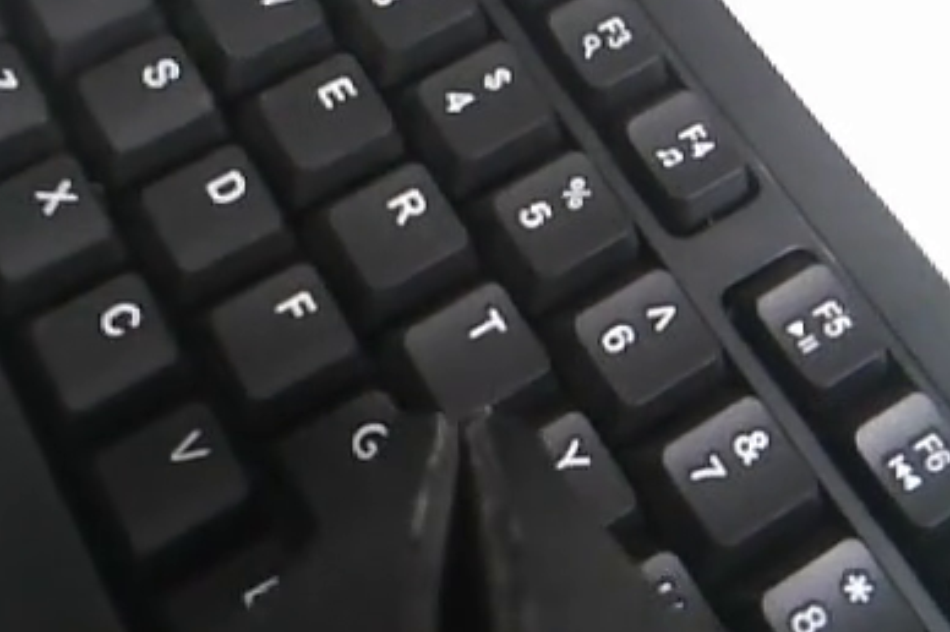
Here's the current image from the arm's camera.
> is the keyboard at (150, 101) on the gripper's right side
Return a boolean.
false
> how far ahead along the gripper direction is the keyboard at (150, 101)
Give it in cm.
Depth-wise, along the approach, the keyboard at (150, 101) lies in front of the fingers by 5.5cm.
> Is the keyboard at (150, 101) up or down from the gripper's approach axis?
In the tool frame, the vertical direction toward the keyboard at (150, 101) is up.
